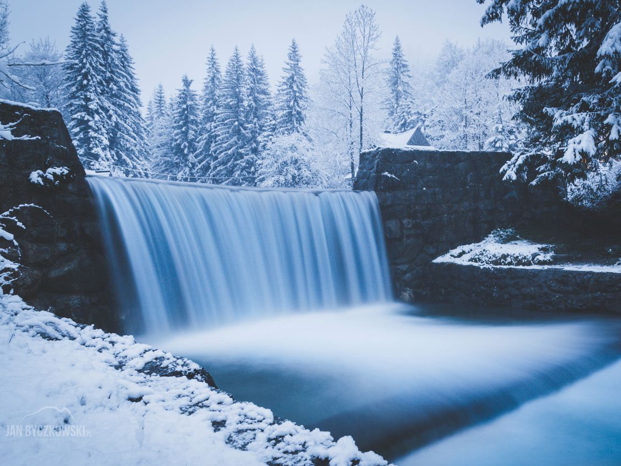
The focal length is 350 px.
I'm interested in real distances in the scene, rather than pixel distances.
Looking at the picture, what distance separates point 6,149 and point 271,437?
5724mm

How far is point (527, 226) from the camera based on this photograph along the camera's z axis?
10648mm

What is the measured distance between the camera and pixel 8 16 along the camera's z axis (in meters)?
16.9

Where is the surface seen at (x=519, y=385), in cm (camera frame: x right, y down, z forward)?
(259, 190, 422)

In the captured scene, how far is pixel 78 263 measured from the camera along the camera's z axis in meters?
5.66

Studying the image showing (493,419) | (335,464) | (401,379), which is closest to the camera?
(335,464)

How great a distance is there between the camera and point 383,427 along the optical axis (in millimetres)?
3413

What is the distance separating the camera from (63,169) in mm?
5624

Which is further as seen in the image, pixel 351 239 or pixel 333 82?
pixel 333 82

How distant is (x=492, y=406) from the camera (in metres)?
3.83

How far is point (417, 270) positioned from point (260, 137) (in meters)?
16.6

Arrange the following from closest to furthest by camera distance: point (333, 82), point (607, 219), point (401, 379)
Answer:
1. point (401, 379)
2. point (607, 219)
3. point (333, 82)

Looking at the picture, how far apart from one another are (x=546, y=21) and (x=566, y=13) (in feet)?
1.24

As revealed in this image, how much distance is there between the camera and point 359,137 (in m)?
17.9

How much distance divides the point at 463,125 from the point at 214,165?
56.0 feet

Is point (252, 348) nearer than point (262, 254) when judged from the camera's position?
Yes

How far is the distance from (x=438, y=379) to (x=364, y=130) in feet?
49.7

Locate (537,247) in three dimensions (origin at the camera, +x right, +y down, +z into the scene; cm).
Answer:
(570, 37, 852)

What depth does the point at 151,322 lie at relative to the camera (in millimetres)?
6453

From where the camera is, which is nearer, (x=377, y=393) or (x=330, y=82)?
(x=377, y=393)

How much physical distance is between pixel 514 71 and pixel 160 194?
9018mm

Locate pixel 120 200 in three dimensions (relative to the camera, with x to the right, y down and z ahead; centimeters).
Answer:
(-344, -58, 650)

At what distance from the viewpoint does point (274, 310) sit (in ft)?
26.6
